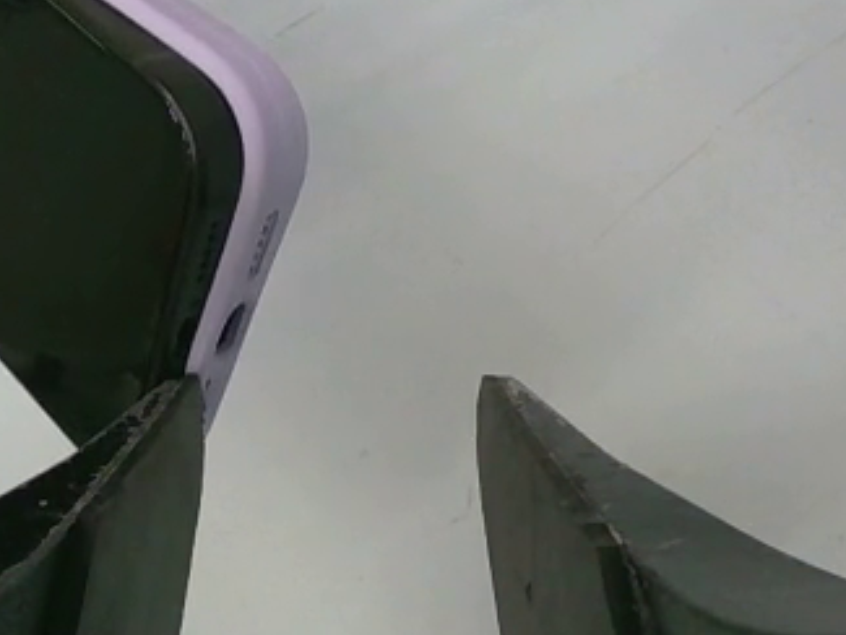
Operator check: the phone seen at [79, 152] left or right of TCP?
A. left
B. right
A
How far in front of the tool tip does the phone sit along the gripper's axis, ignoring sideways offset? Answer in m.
0.013 m
